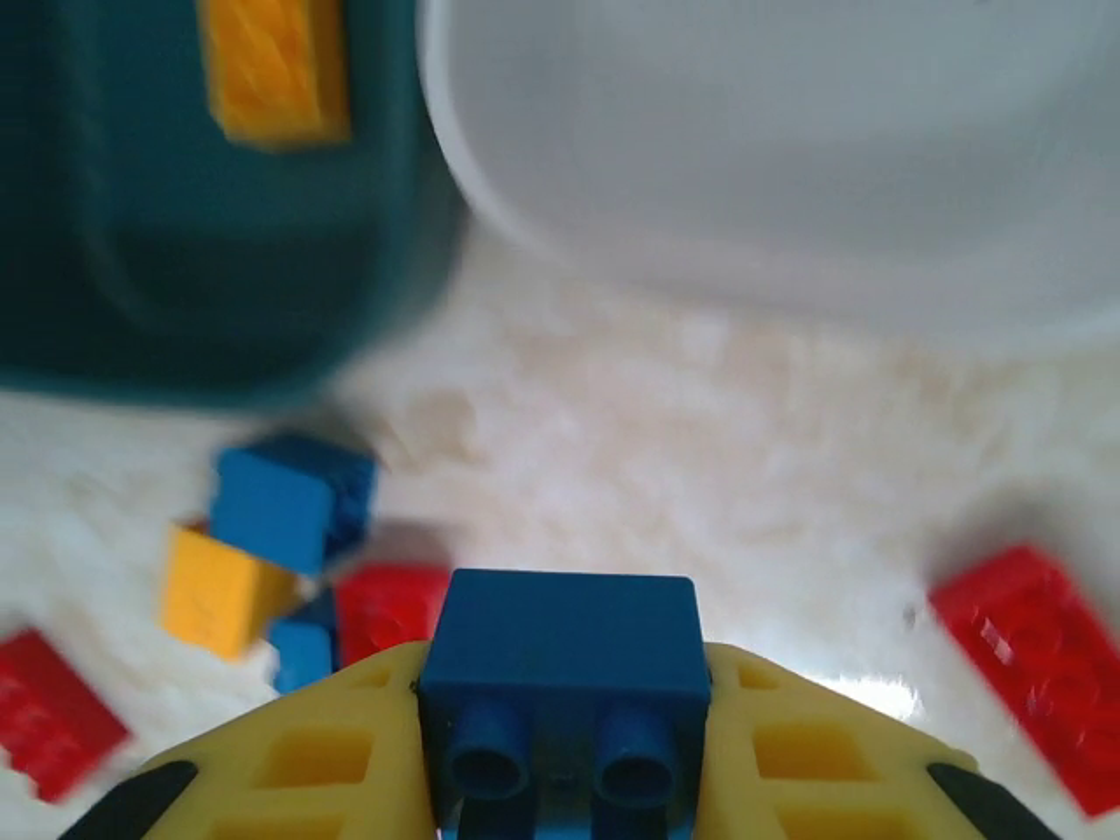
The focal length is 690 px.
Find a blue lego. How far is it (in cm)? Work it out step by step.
Location: (566, 686)
Opposite edges: (420, 704), (707, 704)
Span in pixels = 707 - 420 = 287 px
Real span ≈ 3.0 cm
Depth = focal length × real span / span in pixels = 690 × 3.0 / 287 = 7.2 cm
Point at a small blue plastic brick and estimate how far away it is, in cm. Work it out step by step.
Location: (293, 497)
Opposite edges: (218, 480), (366, 523)
Span in pixels = √((366 - 218)² + (523 - 480)²) = 154 px
Real span ≈ 4.8 cm
Depth = focal length × real span / span in pixels = 690 × 4.8 / 154 = 21.5 cm
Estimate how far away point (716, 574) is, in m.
0.212
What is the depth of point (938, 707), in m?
0.204
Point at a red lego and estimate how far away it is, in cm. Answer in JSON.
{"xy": [1012, 611], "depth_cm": 17.4}
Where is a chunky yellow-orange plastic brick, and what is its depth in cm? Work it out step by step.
Location: (273, 53)
Opposite edges: (207, 76), (343, 66)
Span in pixels = √((343 - 207)² + (76 - 66)²) = 136 px
Real span ≈ 3.8 cm
Depth = focal length × real span / span in pixels = 690 × 3.8 / 136 = 19.3 cm
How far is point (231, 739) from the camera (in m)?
0.067
